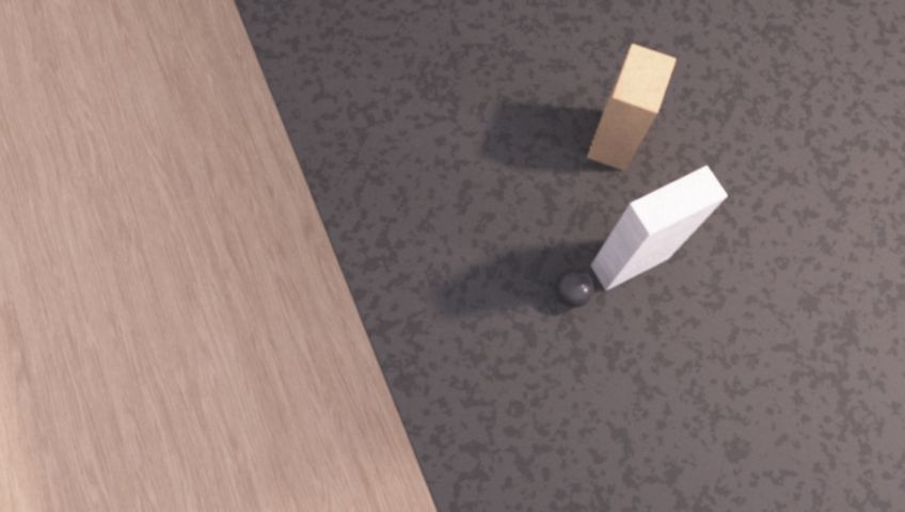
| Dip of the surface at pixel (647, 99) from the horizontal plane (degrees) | 0 degrees |
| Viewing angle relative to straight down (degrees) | 18 degrees |
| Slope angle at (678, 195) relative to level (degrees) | 0 degrees |
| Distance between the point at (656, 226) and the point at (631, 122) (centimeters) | 15.6 cm |
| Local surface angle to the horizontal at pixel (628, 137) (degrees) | 90 degrees |
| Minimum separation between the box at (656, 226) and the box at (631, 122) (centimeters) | 7.9 cm |
